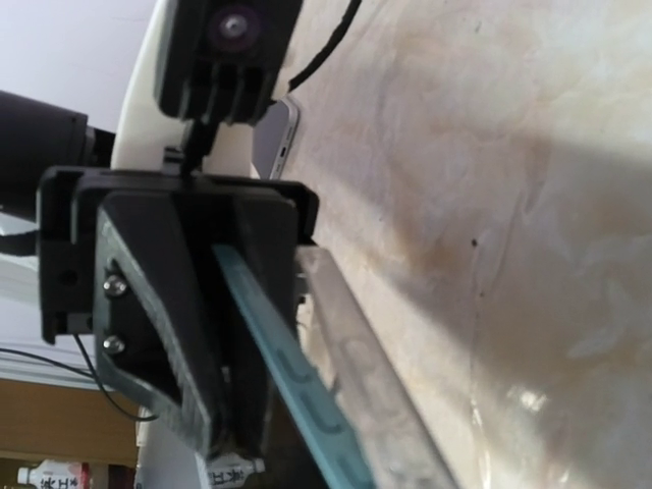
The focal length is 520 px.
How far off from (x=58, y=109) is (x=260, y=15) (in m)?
0.139

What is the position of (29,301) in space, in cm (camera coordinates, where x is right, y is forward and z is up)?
(-29.6, 48.4, -5.7)

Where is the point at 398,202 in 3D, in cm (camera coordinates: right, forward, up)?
(3.7, 24.7, 2.0)

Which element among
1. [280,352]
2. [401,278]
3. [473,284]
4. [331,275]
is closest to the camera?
[280,352]

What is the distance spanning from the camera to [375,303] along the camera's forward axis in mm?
251

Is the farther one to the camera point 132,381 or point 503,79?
point 503,79

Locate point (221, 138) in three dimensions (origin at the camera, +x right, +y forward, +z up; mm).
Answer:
(-34, 174, 37)

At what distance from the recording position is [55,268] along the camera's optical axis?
0.541ft

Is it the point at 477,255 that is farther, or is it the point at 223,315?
the point at 477,255

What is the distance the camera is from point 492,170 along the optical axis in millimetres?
189

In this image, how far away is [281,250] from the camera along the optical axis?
0.497ft

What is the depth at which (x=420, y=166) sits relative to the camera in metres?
0.235

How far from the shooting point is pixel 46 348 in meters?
0.812

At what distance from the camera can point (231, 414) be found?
0.111m

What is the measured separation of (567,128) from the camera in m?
0.157

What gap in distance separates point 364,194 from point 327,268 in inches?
5.28

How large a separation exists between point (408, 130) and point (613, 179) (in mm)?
125

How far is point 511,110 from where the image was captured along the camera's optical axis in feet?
0.600

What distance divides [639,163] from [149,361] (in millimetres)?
156

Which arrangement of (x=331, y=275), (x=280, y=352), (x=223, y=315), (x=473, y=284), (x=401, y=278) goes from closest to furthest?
(x=280, y=352)
(x=223, y=315)
(x=331, y=275)
(x=473, y=284)
(x=401, y=278)

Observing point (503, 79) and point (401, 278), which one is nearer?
point (503, 79)

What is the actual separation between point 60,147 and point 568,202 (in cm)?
20.4

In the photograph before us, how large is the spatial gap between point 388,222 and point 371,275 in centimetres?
2.8
